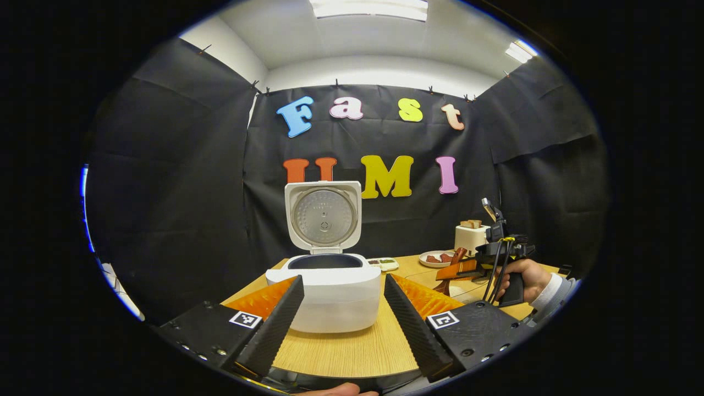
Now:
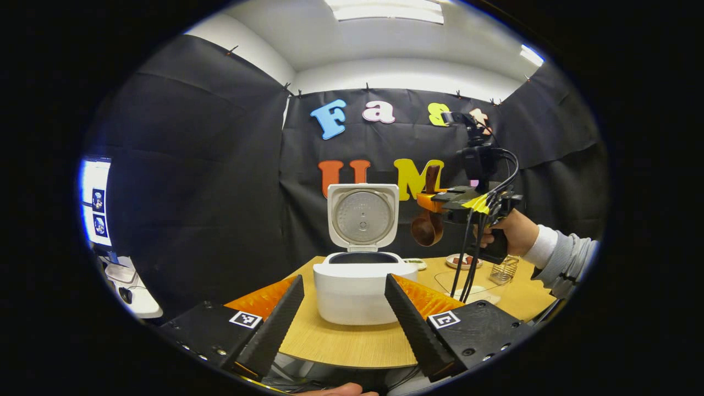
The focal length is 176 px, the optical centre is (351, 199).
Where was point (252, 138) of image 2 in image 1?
[216, 137]
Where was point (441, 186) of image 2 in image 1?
[411, 182]
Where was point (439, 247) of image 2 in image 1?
[409, 246]
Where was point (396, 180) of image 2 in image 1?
[363, 177]
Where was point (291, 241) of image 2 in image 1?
[259, 243]
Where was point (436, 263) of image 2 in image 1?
[409, 262]
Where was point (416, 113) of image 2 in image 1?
[385, 109]
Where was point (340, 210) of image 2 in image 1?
[299, 210]
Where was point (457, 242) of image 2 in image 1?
[429, 240]
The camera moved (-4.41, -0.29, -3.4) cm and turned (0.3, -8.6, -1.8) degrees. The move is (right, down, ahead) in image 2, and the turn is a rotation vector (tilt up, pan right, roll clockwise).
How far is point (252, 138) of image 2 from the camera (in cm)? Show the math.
In image 1: (216, 137)
Lens distortion: too large to triangulate
Depth by eye ≈ 79.4 cm
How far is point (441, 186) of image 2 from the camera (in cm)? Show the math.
In image 1: (411, 182)
Lens distortion: too large to triangulate
Depth by eye ≈ 97.8 cm
